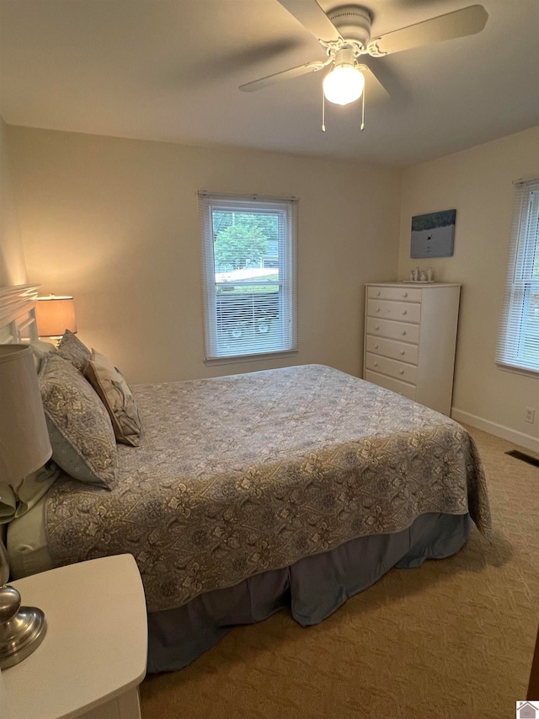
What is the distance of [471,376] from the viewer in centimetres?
371

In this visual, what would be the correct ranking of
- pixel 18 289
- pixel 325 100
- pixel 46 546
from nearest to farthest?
pixel 46 546, pixel 18 289, pixel 325 100

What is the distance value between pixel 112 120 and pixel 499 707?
12.1 ft

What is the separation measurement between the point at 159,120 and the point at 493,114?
231cm

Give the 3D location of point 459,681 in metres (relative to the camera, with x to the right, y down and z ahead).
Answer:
(0.69, 1.17, 1.44)

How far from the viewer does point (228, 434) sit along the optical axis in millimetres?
1941

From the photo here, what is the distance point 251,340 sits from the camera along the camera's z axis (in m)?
3.92

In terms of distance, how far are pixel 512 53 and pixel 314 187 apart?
82.5 inches

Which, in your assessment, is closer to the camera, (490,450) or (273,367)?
(490,450)

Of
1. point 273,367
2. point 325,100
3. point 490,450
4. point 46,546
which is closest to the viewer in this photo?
point 46,546

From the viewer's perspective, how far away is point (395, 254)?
4414 mm

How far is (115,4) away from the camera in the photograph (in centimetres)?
158

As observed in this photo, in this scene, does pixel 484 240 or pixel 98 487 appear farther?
pixel 484 240

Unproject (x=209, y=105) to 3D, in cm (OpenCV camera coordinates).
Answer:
(-39, -162, 254)

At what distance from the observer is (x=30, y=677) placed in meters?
0.84

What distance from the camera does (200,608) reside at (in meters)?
1.54

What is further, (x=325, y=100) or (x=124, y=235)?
(x=124, y=235)

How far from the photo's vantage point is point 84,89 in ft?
7.54

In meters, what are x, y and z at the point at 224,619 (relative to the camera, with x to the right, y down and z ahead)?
(-0.18, 1.05, 1.60)

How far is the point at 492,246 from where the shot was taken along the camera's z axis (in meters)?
3.39

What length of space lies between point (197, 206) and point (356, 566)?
2992 millimetres

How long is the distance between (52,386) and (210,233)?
2.49 m

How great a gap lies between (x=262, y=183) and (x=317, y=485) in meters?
2.95
